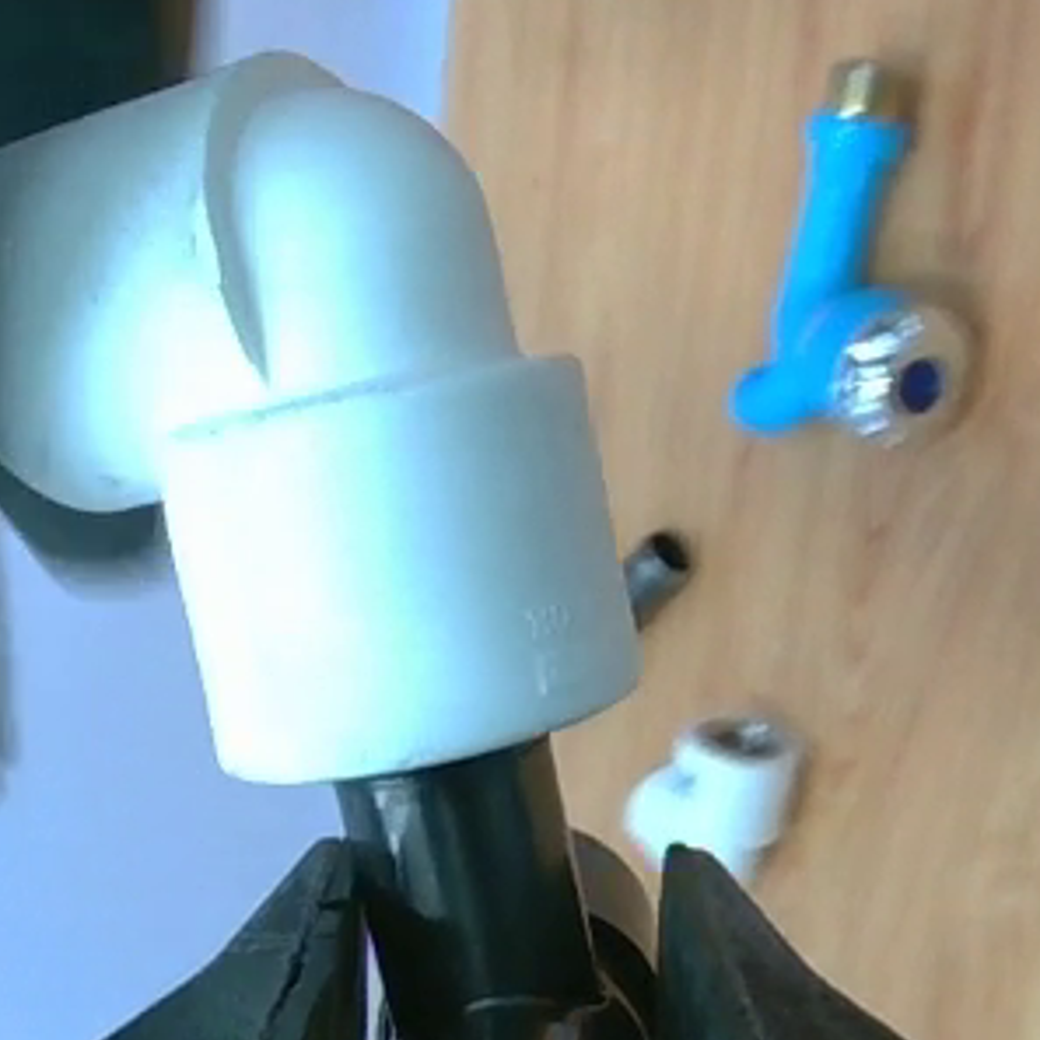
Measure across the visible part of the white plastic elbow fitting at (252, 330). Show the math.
Real size: about 5.2 cm
Edges: (167, 93), (410, 769)
Size in pixels = sqrt((410 - 167)^2 + (769 - 93)^2) = 718 px
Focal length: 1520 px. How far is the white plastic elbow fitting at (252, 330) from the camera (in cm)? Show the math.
Depth = focal length * real size / size in pixels = 1520 * 5.2 / 718 = 11.0 cm
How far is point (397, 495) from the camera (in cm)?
10.7
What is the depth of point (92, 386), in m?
0.11
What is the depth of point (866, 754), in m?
0.45
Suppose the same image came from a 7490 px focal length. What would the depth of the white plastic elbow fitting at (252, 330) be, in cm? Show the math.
Depth = focal length * real size / size in pixels = 7490 * 5.2 / 718 = 54.2 cm
